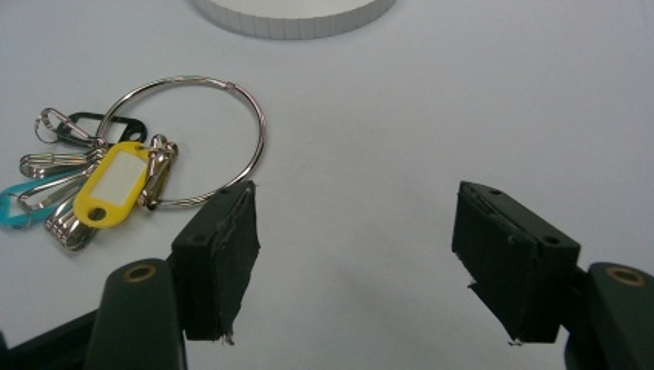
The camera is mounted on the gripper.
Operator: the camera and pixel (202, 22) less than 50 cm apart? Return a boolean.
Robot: true
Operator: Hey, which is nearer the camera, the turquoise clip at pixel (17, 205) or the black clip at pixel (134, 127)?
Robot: the turquoise clip
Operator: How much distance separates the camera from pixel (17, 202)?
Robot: 15.5 cm
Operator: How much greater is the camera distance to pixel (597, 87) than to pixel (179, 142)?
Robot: 2.8 cm
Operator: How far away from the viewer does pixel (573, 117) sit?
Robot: 19.7 cm
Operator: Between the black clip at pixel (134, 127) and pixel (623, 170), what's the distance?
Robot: 26.8 cm
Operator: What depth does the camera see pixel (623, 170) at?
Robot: 18.0 cm
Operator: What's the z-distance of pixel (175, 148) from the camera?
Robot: 17.3 cm
